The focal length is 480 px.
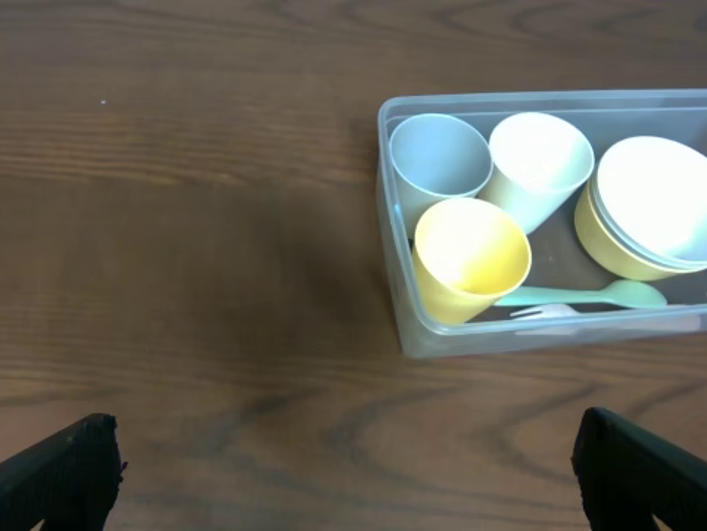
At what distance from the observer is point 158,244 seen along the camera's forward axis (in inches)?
15.46

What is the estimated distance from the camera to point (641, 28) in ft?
1.924

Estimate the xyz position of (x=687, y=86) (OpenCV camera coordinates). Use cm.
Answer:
(37.7, -20.3, 54.8)

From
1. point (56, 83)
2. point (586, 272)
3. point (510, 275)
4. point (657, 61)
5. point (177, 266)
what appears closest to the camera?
point (510, 275)

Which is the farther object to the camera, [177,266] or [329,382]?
[177,266]

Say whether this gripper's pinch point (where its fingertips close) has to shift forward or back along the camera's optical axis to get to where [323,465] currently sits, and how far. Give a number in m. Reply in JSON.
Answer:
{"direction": "forward", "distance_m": 0.235}

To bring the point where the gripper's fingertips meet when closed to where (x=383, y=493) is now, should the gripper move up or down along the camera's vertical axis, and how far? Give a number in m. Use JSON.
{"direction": "down", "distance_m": 0.122}

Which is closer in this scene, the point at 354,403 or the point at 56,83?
the point at 354,403

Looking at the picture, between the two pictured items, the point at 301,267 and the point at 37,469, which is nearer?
the point at 37,469

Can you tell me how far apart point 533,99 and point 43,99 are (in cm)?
44.7

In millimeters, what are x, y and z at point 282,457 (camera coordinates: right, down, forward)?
(-50, 133, 330)

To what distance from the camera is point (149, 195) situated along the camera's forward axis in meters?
0.413

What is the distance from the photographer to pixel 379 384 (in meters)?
0.360

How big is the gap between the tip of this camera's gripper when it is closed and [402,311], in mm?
249

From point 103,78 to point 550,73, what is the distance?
473mm

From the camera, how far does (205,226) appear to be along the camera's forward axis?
0.405 m

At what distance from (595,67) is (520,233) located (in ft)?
1.118

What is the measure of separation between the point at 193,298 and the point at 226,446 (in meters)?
0.116

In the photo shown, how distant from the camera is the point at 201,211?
1.347ft

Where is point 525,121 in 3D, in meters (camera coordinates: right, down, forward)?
(0.133, -0.111, 0.374)

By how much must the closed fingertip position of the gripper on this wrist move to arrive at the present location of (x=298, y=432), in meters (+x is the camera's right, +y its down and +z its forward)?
(-0.036, 0.085, 0.243)

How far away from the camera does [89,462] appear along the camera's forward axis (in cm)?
8.3

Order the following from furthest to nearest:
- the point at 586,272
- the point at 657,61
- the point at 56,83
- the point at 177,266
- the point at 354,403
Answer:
the point at 657,61, the point at 56,83, the point at 586,272, the point at 177,266, the point at 354,403

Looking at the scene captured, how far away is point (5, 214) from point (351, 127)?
0.315m

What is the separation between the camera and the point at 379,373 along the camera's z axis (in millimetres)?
364

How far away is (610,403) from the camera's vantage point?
372 millimetres

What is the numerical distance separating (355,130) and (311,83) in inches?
2.97
